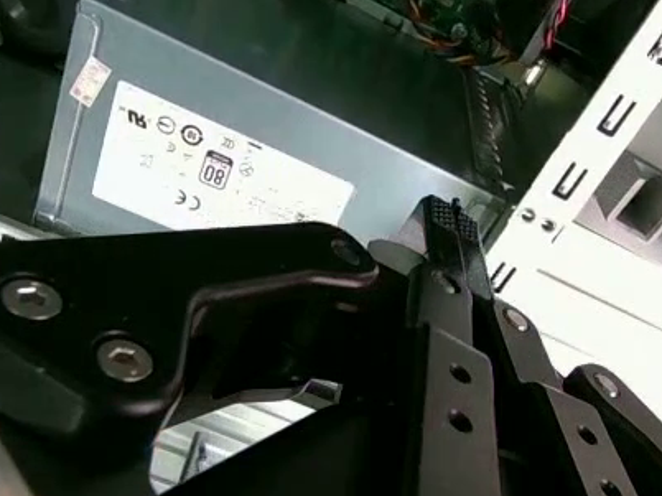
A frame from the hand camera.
### Which has the larger depth value, the spot at pixel (74, 107) or the spot at pixel (621, 256)?
spot at pixel (621, 256)

### How long would a straight line from the spot at pixel (209, 38) to the spot at pixel (343, 160) be in cm?
5.5

### Which of these is closer to the viewer: the spot at pixel (32, 175) or the spot at pixel (442, 289)?
spot at pixel (442, 289)

### distance camera the spot at pixel (343, 160)
[cm]
20.7

